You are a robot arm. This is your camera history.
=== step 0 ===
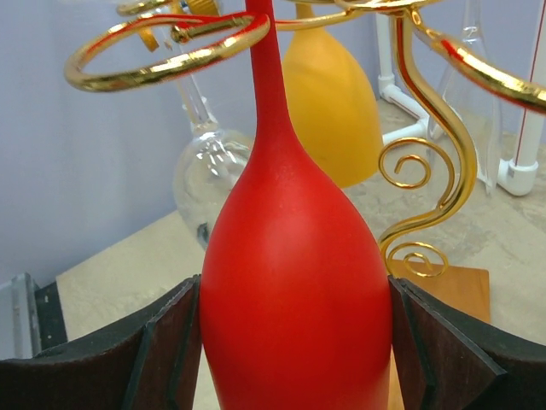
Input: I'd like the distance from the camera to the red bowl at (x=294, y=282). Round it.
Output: 11 cm
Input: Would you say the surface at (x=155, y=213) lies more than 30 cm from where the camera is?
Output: yes
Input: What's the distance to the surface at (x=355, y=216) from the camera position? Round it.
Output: 12 cm
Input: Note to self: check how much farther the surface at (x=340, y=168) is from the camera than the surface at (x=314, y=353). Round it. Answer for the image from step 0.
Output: 17 cm
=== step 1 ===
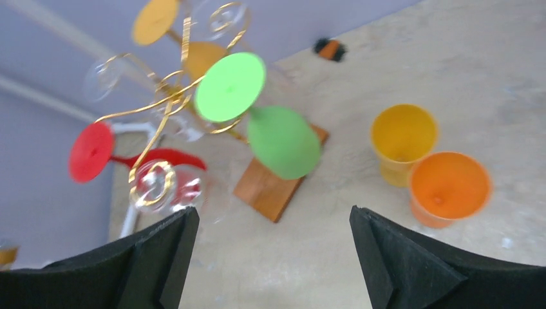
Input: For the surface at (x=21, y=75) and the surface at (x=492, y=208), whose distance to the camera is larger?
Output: the surface at (x=21, y=75)
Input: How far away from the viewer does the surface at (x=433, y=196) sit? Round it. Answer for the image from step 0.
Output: 50 cm
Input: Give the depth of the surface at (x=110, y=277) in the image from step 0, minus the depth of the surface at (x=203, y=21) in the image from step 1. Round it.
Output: 24 cm
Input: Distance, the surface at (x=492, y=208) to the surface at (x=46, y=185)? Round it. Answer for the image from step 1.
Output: 92 cm
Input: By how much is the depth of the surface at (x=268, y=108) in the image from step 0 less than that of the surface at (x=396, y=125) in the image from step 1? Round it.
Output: 29 cm
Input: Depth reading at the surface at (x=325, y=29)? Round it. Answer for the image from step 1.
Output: 63 cm
